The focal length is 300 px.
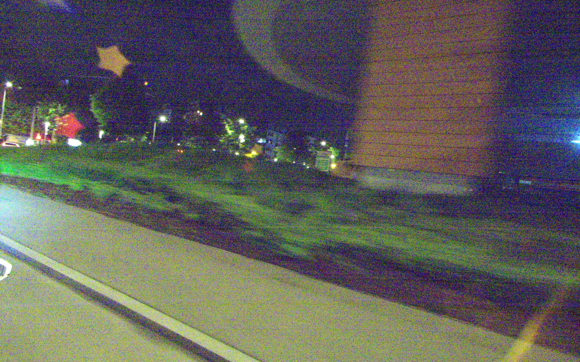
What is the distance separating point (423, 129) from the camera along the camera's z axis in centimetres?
732

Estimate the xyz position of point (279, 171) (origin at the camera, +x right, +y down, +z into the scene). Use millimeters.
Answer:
(-368, -520, 9041)

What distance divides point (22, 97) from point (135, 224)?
247 feet

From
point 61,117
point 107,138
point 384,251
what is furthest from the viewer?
point 61,117

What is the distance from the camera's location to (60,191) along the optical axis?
9.75 metres

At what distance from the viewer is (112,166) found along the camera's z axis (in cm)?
1076

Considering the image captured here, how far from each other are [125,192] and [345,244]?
23.0 feet

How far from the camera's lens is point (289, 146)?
71.9 metres

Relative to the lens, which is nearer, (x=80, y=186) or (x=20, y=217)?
(x=20, y=217)

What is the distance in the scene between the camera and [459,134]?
6938mm

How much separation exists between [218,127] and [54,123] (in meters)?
38.2

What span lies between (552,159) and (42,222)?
1511 inches

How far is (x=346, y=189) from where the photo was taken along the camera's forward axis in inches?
280

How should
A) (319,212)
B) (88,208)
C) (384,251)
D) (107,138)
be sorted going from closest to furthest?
(384,251), (319,212), (88,208), (107,138)

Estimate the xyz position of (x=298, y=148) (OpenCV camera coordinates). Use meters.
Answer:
(1.86, -9.54, 72.44)

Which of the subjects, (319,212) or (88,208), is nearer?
(319,212)

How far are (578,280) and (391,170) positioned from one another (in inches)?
179

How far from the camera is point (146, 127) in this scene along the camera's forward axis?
40338mm

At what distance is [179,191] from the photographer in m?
8.19

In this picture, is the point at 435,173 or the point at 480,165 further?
the point at 435,173

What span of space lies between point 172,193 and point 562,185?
33.1 metres

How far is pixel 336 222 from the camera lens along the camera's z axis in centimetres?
610

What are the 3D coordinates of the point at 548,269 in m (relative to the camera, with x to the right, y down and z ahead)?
(3.42, 1.03, 3.96)
